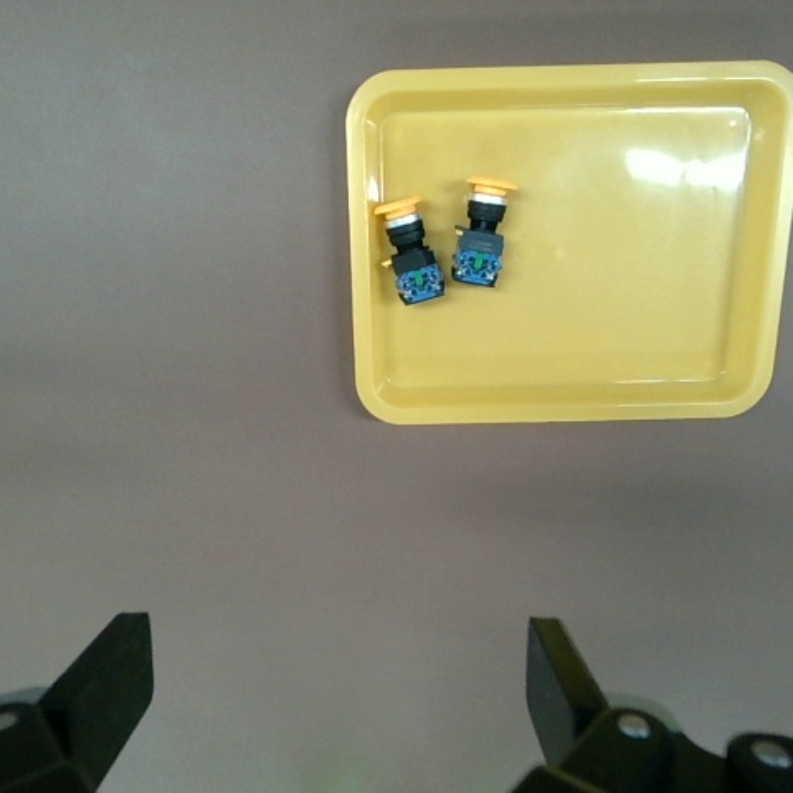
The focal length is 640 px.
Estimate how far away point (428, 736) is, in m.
0.621
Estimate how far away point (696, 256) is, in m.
0.512
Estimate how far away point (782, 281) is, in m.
0.492
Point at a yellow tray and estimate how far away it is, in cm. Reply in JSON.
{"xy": [631, 306], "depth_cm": 52.2}
